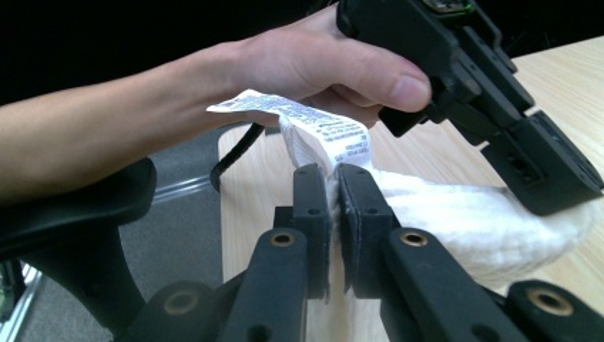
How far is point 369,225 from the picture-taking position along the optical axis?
0.077 meters

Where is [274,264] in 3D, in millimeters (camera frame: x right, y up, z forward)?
(-6, -19, 63)

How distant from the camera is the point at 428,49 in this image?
12.7cm

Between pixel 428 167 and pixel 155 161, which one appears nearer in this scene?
pixel 428 167

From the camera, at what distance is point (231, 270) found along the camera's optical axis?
0.877 ft

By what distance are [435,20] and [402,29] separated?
1.3 centimetres

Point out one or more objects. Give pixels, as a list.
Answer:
- label (314,124)
- towel (485,221)

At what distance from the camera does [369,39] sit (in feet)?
0.460

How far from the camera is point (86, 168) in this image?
0.852 ft

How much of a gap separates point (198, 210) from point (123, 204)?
40.17 inches

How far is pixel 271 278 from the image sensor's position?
0.193 ft

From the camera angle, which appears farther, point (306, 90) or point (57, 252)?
point (57, 252)

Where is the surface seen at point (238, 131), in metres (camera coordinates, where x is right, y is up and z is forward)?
(-0.086, 0.053, 0.423)

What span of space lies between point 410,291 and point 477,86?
103mm

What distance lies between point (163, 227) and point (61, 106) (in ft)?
3.529

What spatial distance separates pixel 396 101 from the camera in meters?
0.132

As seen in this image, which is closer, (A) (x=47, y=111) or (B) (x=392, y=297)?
(B) (x=392, y=297)

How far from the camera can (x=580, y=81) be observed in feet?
1.264
